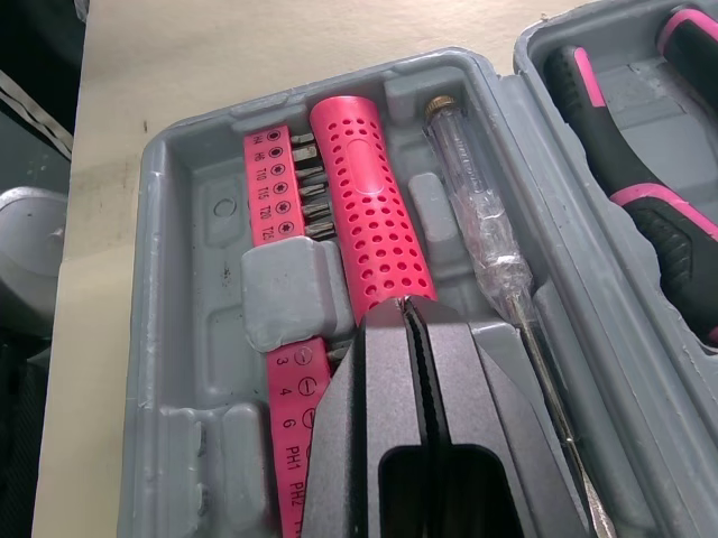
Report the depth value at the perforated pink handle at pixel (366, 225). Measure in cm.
12.6 centimeters
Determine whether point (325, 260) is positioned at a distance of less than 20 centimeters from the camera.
Yep
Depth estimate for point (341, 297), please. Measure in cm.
12.1 centimeters
